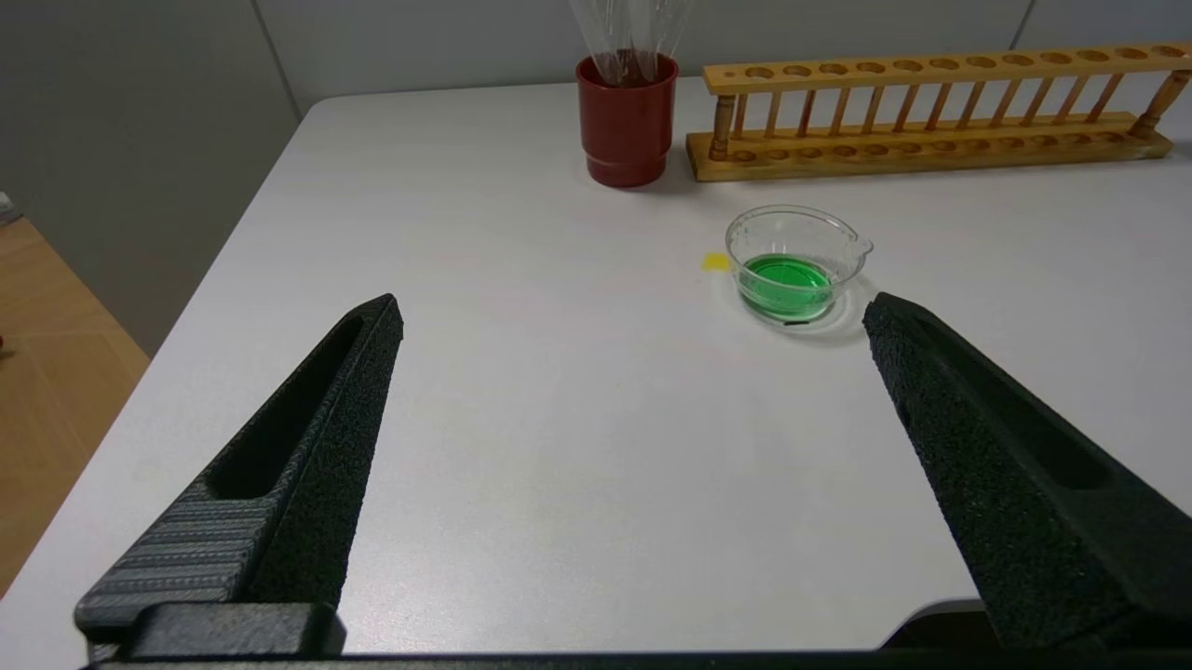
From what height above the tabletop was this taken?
11.0 inches.

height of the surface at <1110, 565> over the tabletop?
8.4 inches.

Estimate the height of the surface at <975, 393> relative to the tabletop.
8.1 inches.

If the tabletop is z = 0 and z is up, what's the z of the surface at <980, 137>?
0.6 inches.

